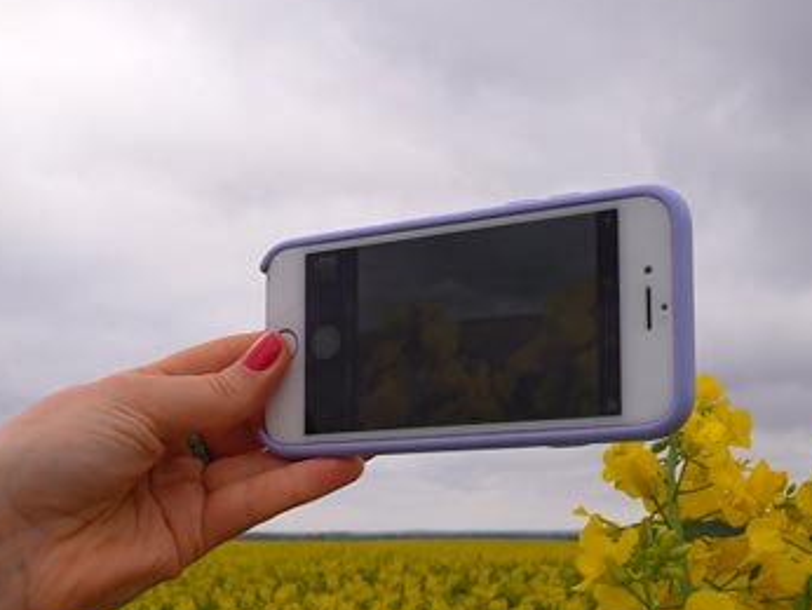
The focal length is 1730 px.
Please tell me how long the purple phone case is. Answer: Approx. 12.5 cm.
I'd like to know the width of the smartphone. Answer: Approx. 6.7 cm.
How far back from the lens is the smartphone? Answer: Approx. 50.4 cm.
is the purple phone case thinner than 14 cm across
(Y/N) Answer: Y.
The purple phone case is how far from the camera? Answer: Approx. 48.8 cm.
